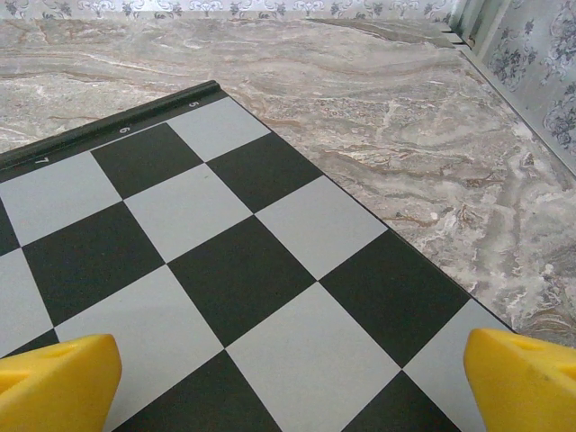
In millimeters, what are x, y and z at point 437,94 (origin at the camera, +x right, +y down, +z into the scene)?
(124, -101, 292)

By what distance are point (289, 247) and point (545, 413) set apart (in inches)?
4.22

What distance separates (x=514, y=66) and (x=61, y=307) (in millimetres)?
459

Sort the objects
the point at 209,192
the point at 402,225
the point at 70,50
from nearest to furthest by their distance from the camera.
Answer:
the point at 209,192
the point at 402,225
the point at 70,50

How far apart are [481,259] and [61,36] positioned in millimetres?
390

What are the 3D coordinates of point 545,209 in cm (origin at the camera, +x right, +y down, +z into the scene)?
(15.7, -0.4, 21.3)

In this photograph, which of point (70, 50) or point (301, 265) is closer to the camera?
point (301, 265)

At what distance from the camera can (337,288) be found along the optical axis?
0.482ft

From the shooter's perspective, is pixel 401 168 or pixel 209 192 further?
pixel 401 168

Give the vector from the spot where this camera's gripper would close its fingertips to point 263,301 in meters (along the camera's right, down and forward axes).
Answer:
(-0.011, -0.002, 0.047)

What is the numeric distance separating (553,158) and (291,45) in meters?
0.239

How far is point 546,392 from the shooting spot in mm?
66

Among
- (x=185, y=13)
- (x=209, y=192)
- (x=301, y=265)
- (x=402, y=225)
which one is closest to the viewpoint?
(x=301, y=265)

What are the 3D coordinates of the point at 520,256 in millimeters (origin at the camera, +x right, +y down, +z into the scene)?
(126, 22, 190)

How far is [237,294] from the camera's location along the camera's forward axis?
141 mm

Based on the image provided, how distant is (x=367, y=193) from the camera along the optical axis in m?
0.213

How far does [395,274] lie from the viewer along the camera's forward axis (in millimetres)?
155

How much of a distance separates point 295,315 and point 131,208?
3.65 inches

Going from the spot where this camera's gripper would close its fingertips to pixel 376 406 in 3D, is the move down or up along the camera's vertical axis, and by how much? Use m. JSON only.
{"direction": "down", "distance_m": 0.029}

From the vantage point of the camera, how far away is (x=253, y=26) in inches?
14.01

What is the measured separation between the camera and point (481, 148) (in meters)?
0.249

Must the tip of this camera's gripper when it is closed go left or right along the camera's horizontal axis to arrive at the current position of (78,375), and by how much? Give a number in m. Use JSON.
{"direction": "left", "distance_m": 0.048}

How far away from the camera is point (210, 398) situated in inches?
4.56

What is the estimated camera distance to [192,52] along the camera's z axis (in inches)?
12.39

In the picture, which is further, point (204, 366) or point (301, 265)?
point (301, 265)

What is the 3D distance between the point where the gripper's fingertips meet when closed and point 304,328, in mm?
42

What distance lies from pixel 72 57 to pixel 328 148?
9.44 inches
